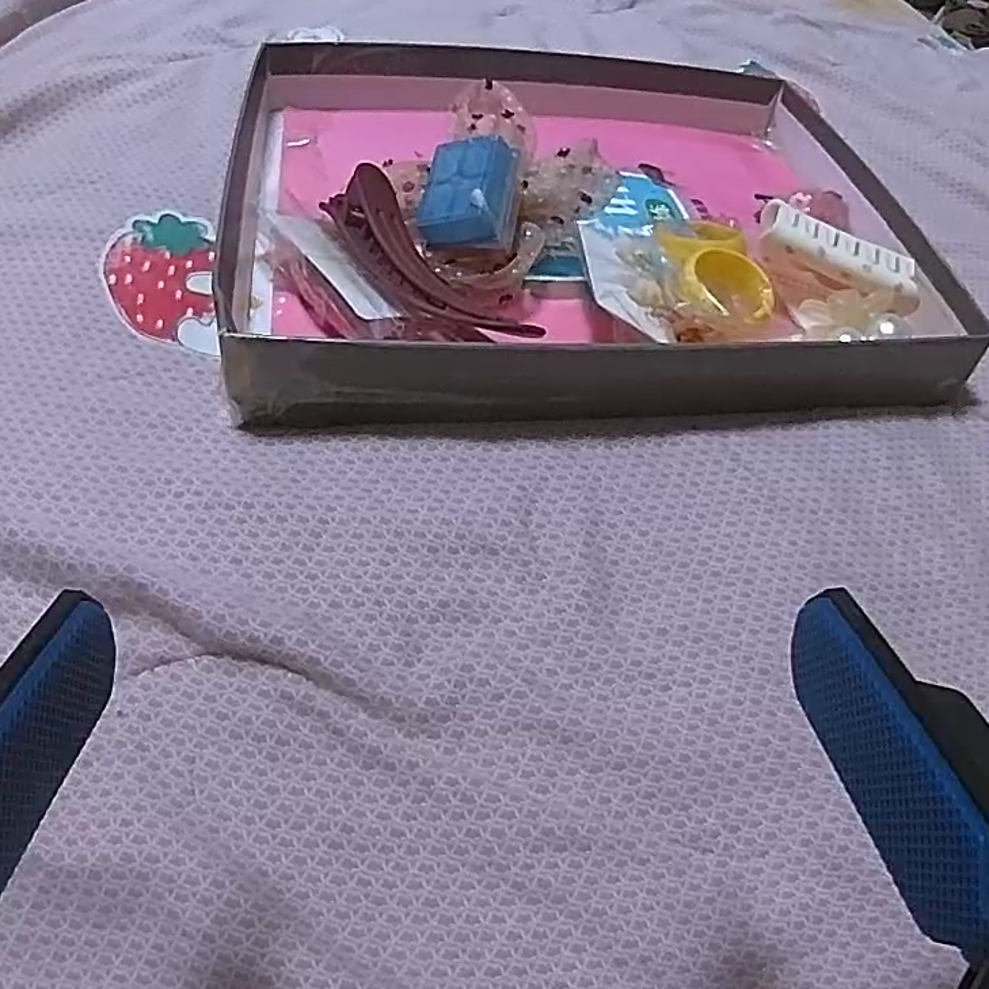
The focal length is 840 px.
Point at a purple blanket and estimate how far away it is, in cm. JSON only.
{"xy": [452, 871], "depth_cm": 17.4}
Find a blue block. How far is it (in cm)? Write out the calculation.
Location: (467, 209)
Opposite edges: (423, 191), (515, 194)
Apparent span = √((515 - 423)² + (194 - 191)²) = 92 px
Actual span ≈ 3.5 cm
Distance = focal length × actual span / apparent span = 840 × 3.5 / 92 = 32.0 cm
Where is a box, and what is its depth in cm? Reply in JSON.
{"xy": [369, 94], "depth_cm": 42.3}
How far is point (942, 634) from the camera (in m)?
0.232
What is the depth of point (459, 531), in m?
0.245
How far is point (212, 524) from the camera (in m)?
0.237
